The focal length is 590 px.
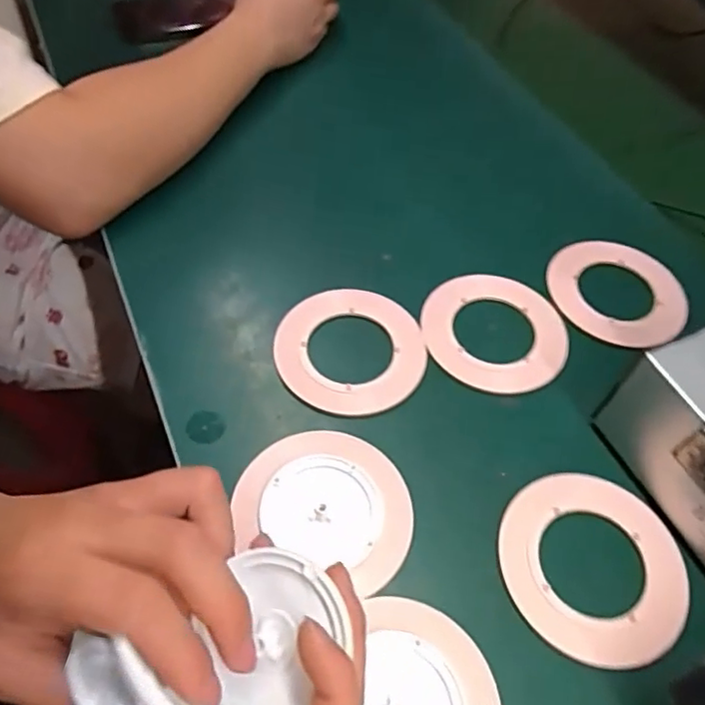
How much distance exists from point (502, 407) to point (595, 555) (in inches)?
4.05

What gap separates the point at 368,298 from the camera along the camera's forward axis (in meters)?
0.431

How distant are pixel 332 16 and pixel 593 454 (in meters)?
0.523

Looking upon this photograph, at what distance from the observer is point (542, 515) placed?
34.6 cm

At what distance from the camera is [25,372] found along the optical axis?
2.200 feet

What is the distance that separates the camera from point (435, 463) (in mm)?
371

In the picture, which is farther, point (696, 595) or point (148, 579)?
point (696, 595)

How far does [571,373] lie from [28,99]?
41.0 centimetres

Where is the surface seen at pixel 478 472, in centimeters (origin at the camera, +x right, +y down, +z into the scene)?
(7.8, 7.4, 36.4)

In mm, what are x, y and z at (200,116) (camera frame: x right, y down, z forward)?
(-135, -209, 524)

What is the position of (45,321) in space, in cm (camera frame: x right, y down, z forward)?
(-33.0, -3.4, 63.5)

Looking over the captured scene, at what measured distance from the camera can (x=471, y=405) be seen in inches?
15.25

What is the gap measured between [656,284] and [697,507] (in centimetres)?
19.5

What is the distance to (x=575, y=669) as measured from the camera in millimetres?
302

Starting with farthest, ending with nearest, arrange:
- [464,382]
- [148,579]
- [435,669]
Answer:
[464,382], [435,669], [148,579]

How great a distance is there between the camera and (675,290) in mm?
446

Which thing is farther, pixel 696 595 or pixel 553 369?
pixel 553 369

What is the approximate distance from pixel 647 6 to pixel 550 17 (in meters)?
0.118

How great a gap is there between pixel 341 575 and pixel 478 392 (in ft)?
0.629

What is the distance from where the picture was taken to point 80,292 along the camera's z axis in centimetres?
65.3

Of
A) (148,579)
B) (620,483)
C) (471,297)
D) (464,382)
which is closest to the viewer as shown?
(148,579)

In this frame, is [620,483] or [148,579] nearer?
[148,579]

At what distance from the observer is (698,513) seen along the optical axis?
1.059 feet
